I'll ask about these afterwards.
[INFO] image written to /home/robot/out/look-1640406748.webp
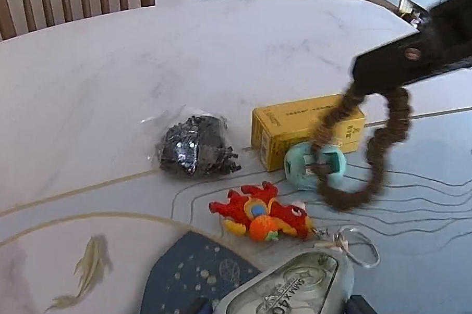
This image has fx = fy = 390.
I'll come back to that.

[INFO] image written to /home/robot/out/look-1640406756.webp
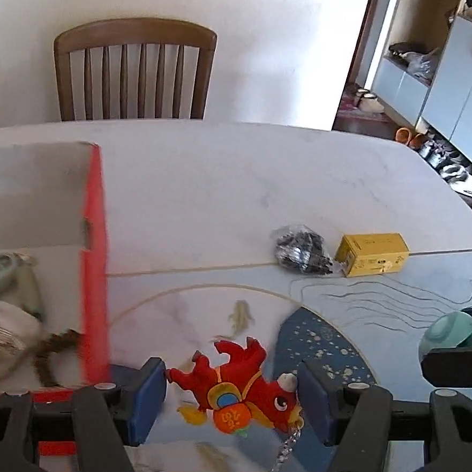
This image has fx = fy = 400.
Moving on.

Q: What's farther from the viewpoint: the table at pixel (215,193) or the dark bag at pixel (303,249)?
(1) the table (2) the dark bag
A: 1
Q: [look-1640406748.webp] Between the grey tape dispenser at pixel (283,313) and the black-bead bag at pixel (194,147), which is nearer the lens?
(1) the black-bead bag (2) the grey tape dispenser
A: 2
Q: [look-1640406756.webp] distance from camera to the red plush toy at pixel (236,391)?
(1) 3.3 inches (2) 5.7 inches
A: 2
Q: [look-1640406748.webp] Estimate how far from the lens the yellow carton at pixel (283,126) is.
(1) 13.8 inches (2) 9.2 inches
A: 2
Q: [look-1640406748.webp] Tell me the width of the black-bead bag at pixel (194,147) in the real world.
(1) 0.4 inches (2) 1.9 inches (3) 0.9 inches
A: 2
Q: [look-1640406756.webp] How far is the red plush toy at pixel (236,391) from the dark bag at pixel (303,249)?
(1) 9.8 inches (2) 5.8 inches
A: 1
